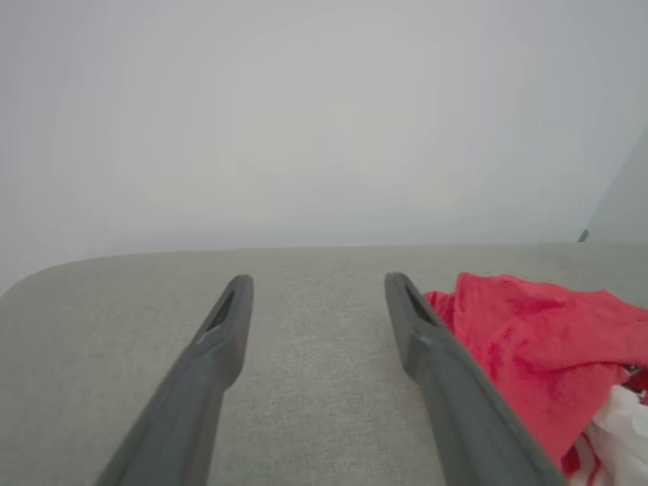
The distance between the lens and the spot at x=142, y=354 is 11 inches.
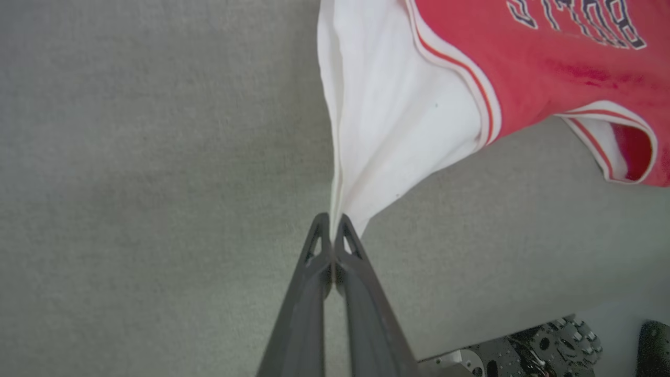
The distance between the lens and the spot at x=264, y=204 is 7 inches.
